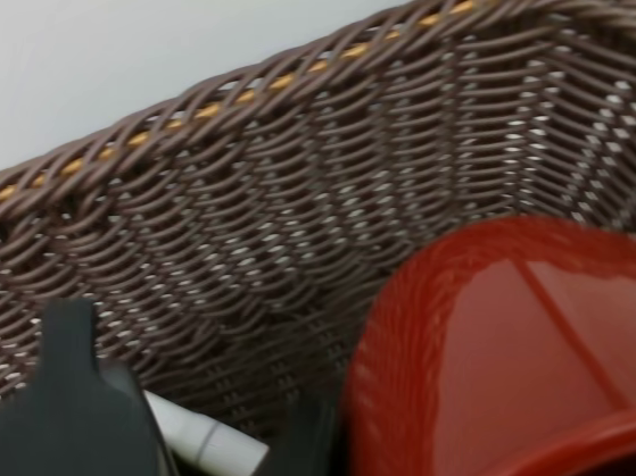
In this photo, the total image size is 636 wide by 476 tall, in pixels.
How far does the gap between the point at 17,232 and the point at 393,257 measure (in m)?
0.133

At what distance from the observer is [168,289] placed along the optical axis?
244mm

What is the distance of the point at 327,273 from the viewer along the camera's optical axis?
0.865 ft

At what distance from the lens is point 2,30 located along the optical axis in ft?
0.625

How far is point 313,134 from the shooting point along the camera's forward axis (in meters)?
0.217

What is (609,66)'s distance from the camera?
207mm

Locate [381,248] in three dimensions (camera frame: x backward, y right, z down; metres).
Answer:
(-0.264, 0.024, 0.004)

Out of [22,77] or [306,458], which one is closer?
[306,458]

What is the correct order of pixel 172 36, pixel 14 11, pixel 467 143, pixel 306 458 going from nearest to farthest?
pixel 306 458, pixel 14 11, pixel 172 36, pixel 467 143

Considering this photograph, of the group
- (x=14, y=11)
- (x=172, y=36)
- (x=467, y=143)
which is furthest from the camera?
(x=467, y=143)

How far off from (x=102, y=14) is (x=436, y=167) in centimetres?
12.0

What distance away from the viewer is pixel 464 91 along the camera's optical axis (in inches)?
8.86

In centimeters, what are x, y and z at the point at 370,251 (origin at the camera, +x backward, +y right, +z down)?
(-26.3, 2.0, 0.5)

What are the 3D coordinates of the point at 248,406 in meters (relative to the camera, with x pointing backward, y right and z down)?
(-0.255, -0.026, 0.062)

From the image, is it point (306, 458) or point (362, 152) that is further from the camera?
point (362, 152)

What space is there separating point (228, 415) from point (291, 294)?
5.0 cm

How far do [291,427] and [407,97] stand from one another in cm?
14.5

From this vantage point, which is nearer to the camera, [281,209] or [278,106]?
[278,106]

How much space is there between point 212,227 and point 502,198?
0.358ft

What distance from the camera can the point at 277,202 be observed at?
0.235 meters

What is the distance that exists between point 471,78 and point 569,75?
0.030 meters

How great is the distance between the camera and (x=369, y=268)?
26.7 cm

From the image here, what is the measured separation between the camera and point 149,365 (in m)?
0.262
